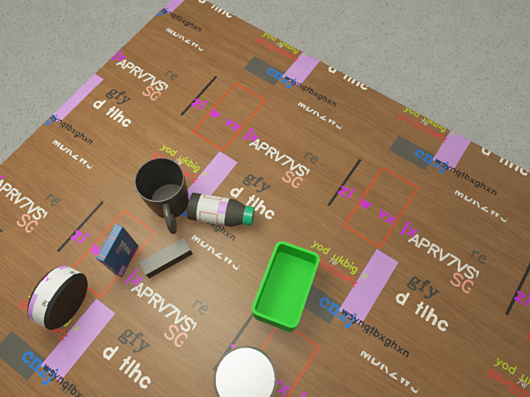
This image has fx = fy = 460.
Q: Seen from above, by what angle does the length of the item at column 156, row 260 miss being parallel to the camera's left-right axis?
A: 31 deg.
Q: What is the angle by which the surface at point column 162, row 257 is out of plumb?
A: 90 deg.
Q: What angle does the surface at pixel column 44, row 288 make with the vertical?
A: 87 deg.
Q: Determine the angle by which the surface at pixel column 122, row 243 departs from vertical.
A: 0 deg.
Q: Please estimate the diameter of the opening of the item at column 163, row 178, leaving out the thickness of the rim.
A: 6.9 cm.
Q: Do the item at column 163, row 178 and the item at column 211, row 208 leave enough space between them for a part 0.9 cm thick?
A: No.
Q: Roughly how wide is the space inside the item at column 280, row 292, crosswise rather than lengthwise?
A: 5.9 cm.
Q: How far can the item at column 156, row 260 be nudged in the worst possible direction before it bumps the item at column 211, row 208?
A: 3.2 cm.
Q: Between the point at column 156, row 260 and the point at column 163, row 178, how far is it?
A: 13.5 cm.
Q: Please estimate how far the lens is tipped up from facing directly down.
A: 24 deg.
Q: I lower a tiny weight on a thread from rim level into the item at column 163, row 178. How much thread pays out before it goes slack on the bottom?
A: 7.8 cm.
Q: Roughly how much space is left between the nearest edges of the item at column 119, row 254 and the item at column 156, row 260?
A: 2.1 cm.
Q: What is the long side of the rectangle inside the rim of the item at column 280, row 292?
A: 10.5 cm.
